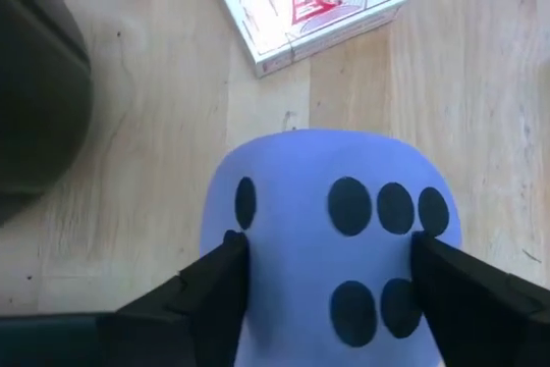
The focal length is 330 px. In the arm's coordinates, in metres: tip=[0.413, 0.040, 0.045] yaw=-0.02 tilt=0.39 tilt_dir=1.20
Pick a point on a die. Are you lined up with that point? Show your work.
Die: at (328, 265)
Spot straight below the gripper: (330, 244)
Offset right in the picture ≈ -0.006 m
Offset up in the picture ≈ -0.001 m
Picture right, in the arm's axes = (cos(yaw), sin(yaw)) = (cos(-0.02), sin(-0.02)) = (1.000, -0.020)
Picture up, in the arm's axes = (-sin(yaw), cos(yaw)) = (0.020, 1.000)
Move = offset right × picture right + offset up × picture up = -0.006 × (1.000, -0.020) + (-0.001) × (0.020, 1.000) = (-0.006, -0.001) m
Goal = tip + move = (0.413, 0.040) + (-0.006, -0.001) = (0.407, 0.039) m
Distance to move = √((-0.006)² + (-0.001)²) = 0.006 m
Lined up (within 0.02 m)? 0.006 < 0.02, so yes
